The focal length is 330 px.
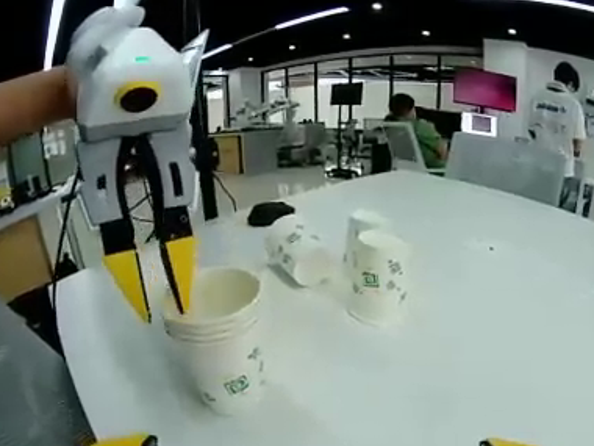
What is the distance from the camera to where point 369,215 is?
411 millimetres

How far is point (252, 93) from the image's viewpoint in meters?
5.757

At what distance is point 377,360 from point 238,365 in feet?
0.452

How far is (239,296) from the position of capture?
23.8 centimetres

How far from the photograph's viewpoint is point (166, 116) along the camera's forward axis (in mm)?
198

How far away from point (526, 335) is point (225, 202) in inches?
140.08

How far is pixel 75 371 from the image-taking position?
262 mm

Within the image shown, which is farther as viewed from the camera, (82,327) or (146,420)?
(82,327)

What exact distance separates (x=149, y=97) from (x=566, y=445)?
1.271ft

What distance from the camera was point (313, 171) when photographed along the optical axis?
5093mm

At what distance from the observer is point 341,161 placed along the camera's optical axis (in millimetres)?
5335

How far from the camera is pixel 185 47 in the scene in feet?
2.150

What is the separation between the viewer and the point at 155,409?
0.736ft

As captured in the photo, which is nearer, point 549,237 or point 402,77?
point 549,237

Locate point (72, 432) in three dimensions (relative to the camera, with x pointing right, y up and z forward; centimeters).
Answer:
(-21.1, -17.6, 20.1)

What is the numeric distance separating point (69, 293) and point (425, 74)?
5898 mm

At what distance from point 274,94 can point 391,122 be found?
13.640 ft

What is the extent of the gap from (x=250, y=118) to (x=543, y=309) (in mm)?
5277

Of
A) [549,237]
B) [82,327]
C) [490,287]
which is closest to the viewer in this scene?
[82,327]

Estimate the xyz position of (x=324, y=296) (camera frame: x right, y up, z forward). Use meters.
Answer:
(0.033, -0.088, 0.388)

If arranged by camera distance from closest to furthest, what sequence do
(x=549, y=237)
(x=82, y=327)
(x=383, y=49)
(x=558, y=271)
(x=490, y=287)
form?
(x=82, y=327) < (x=490, y=287) < (x=558, y=271) < (x=549, y=237) < (x=383, y=49)

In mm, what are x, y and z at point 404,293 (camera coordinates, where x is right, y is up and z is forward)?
(115, -73, 333)

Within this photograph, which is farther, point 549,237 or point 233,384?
point 549,237
